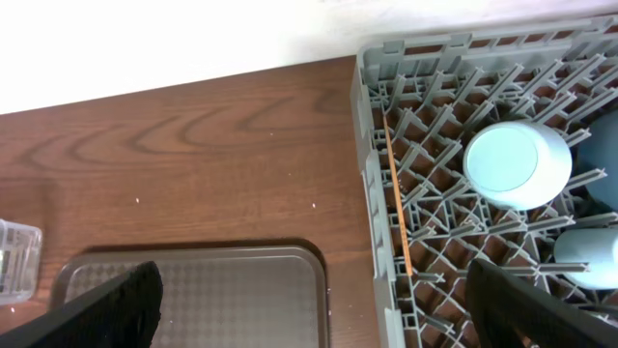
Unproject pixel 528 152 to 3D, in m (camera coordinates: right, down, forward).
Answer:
(0.259, -0.024, 0.361)

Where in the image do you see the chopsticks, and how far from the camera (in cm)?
(398, 197), 45.2 cm

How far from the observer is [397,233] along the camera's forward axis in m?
0.45

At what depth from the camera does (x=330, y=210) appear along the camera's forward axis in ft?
1.58

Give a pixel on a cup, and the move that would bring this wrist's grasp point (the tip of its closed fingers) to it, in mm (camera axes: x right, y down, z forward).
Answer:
(584,253), offset (327, 60, 270)

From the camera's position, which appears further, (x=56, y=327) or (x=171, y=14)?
(x=171, y=14)

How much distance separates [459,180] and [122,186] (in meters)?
0.54

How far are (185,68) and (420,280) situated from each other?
498mm

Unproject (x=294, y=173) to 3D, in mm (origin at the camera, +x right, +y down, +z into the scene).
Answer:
(-19, 1, 505)

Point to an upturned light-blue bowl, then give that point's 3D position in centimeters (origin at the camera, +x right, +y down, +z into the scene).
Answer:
(507,163), at (24.4, -1.1, 37.7)

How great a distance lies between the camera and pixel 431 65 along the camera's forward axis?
48.1 cm

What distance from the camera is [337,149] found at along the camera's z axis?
51.1 cm

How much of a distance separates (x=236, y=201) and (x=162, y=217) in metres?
0.12

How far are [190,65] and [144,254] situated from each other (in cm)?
31.7

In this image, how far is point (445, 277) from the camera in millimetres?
433

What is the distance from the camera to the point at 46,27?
1.394ft

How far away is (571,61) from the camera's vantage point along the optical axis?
466 mm

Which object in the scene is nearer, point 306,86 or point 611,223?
point 611,223

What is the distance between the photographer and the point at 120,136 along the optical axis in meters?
0.55

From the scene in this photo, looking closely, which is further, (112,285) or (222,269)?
(222,269)
